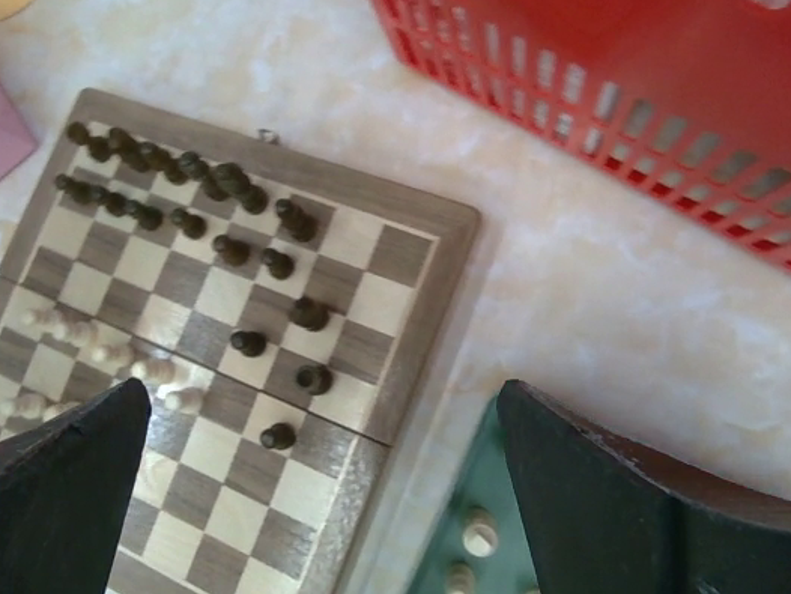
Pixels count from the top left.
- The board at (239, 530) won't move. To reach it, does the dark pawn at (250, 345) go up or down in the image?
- down
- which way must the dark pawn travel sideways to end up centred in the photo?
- right
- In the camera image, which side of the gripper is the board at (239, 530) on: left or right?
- left
